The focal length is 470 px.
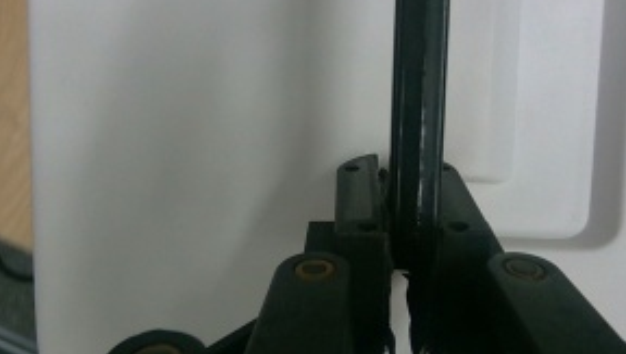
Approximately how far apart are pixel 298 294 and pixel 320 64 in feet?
0.284

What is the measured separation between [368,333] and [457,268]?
0.019m

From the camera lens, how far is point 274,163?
146 mm

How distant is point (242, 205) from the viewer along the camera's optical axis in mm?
150

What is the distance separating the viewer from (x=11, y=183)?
0.335 meters

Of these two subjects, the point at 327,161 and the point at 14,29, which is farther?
the point at 14,29

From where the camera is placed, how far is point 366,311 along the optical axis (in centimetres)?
7.9

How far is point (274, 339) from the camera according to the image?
0.061 meters

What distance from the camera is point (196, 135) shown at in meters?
0.147

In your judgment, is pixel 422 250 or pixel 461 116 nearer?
pixel 422 250

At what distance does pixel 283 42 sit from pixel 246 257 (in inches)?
2.67

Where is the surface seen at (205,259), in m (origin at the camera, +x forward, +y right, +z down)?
(0.155, -0.034, 0.027)

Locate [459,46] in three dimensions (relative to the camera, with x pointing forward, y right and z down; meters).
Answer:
(0.144, 0.046, -0.041)

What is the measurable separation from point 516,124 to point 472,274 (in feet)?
0.287

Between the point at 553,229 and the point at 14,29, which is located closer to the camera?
the point at 553,229

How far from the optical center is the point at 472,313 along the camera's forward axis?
79 millimetres

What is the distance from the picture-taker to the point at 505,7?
141 millimetres

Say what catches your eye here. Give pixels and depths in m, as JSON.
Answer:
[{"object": "white lid", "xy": [214, 137], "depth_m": 0.147}]
